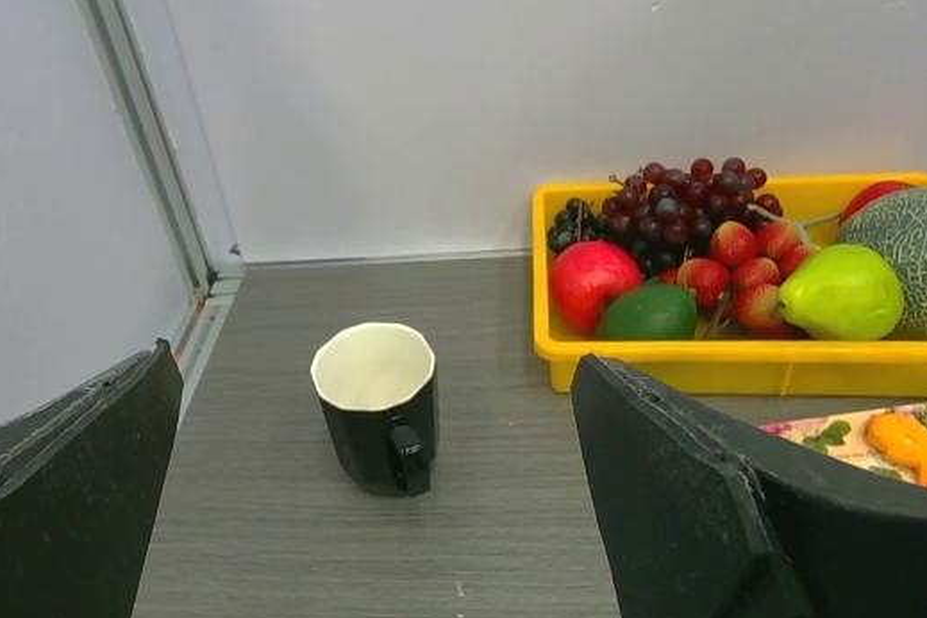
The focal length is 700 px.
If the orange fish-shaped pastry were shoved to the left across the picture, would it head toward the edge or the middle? The middle
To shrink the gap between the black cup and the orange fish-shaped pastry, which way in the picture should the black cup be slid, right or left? Right
